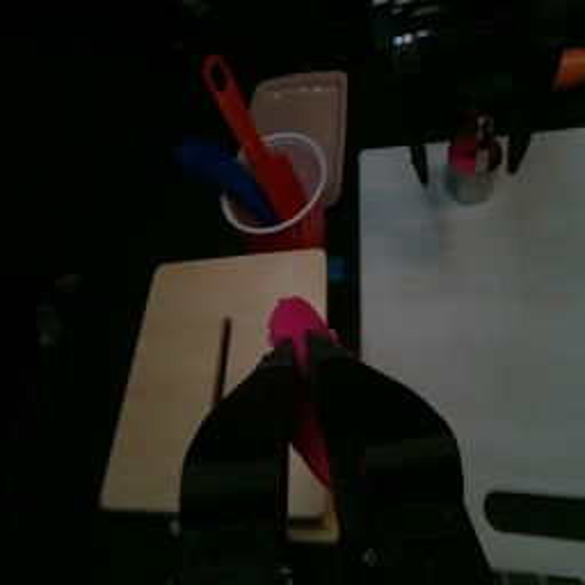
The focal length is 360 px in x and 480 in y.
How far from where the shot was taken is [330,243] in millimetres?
425

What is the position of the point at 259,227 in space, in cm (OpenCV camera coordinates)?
(-4.0, -5.9, 39.9)

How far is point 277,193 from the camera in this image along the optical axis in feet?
1.326

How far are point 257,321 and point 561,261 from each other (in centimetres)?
31.1

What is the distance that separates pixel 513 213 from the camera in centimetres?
38.6

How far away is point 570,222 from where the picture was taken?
368 millimetres

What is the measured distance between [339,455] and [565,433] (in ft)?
0.931

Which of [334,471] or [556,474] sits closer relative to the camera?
[334,471]

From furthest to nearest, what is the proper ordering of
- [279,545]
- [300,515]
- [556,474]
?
[556,474], [300,515], [279,545]

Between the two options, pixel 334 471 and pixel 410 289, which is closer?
pixel 334 471

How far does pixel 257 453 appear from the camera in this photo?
7.3 cm

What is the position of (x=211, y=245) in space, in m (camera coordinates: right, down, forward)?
(-0.109, -0.051, 0.466)

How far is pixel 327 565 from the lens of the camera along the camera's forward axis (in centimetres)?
28.2

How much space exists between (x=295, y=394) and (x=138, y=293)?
0.369m

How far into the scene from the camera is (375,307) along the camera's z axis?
36.7 cm

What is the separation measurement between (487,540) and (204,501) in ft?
0.942

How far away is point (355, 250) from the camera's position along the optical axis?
41.2cm

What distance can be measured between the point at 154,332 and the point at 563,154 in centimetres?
46.3

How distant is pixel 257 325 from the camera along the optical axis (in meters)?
0.256

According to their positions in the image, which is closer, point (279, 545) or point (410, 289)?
point (279, 545)

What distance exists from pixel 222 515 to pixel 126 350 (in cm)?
37.7

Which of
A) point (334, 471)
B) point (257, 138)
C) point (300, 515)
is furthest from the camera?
point (257, 138)

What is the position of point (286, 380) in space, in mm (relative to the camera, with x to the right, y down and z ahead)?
(-2, 18, 104)
